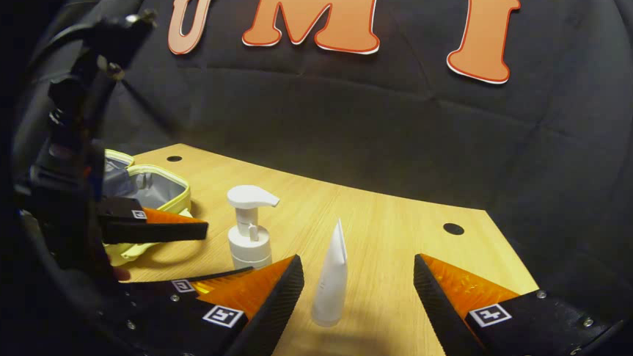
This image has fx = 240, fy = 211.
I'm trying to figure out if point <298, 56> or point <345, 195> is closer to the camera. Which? point <298, 56>
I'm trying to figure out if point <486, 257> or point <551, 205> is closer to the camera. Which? point <486, 257>
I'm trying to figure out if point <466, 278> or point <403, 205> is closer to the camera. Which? point <466, 278>
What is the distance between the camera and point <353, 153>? 23.1 inches
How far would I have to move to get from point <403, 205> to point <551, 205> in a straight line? 19.1 inches
